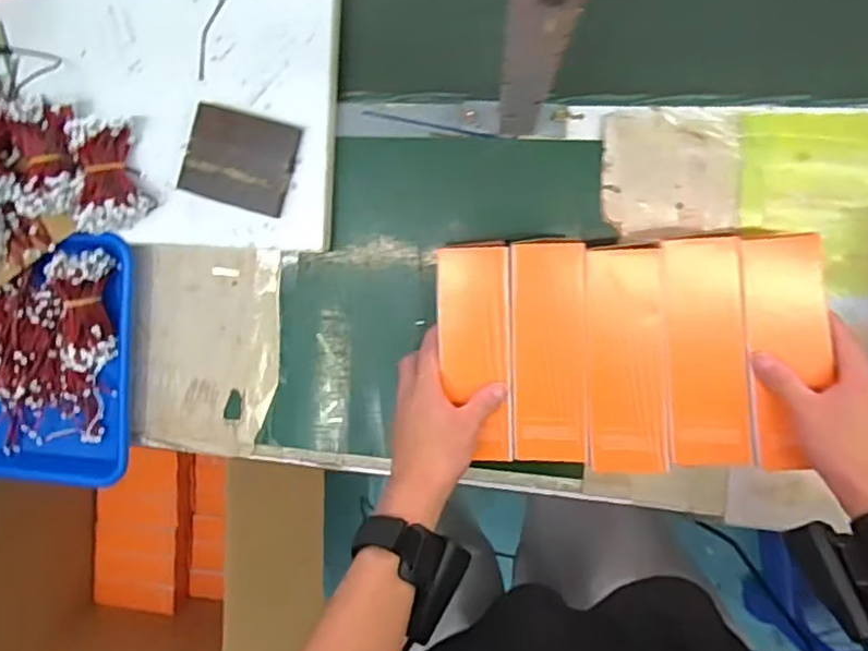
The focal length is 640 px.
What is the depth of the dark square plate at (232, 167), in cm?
57.6
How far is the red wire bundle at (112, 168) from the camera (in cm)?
58.1
